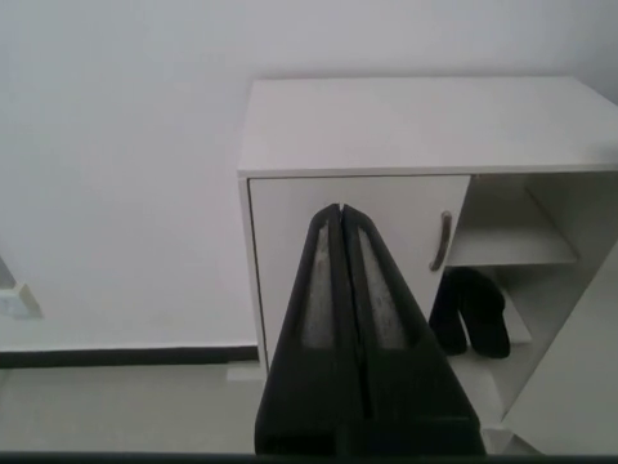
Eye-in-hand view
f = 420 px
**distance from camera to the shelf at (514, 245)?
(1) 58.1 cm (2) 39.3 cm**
1

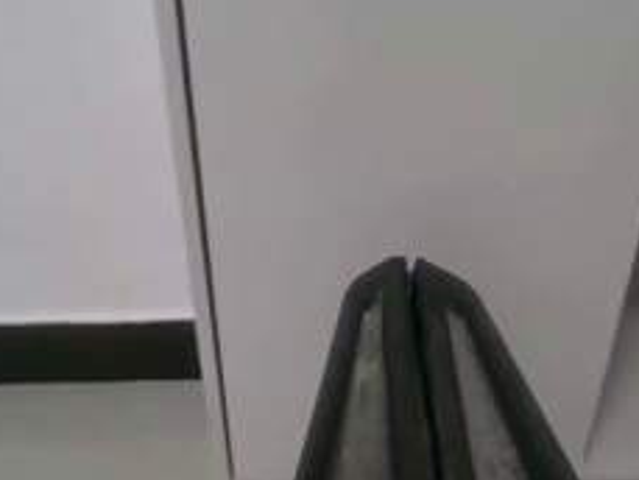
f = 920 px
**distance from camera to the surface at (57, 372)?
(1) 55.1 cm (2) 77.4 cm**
2

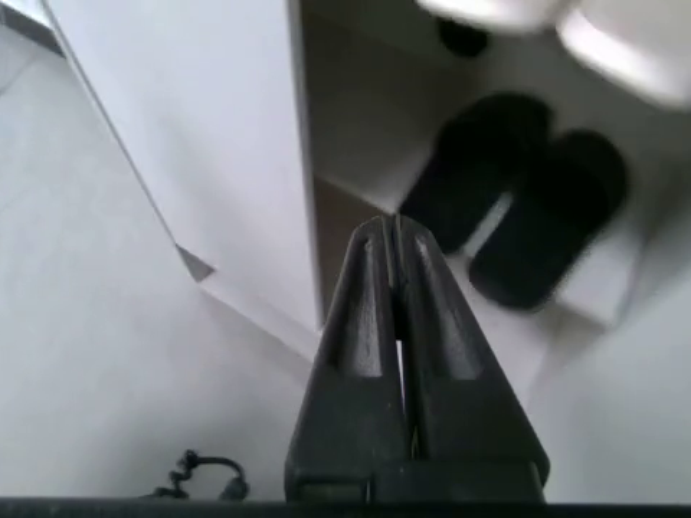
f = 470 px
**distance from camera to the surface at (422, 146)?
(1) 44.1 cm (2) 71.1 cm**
1

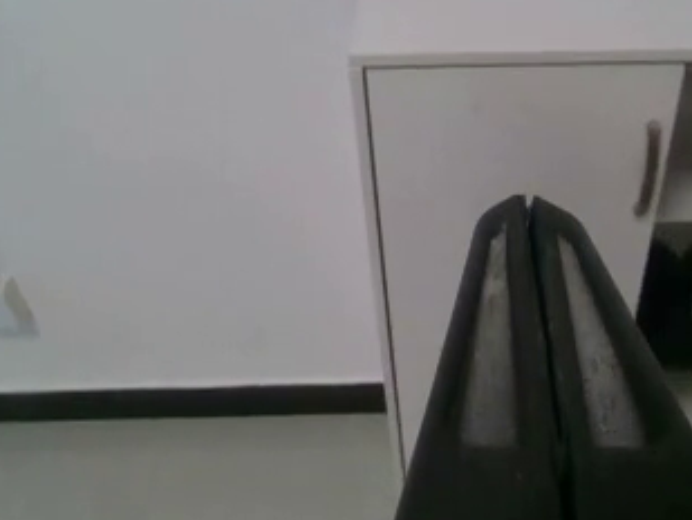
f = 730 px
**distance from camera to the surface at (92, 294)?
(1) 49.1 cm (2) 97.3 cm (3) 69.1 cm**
2

